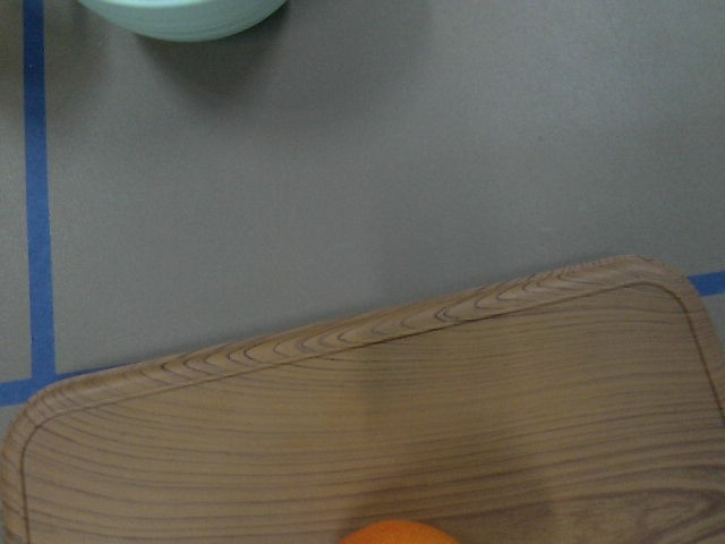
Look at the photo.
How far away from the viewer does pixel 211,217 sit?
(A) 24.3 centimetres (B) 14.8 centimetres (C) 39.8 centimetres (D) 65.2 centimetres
(A) 24.3 centimetres

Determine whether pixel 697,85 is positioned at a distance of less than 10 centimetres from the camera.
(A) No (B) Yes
(A) No

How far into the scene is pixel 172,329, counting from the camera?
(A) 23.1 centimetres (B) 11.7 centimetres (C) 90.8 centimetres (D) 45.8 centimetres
(A) 23.1 centimetres

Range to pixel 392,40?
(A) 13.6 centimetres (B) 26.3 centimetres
(B) 26.3 centimetres

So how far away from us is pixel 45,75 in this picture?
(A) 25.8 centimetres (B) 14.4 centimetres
(A) 25.8 centimetres

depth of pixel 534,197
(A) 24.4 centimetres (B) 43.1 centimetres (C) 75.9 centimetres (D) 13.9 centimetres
(A) 24.4 centimetres

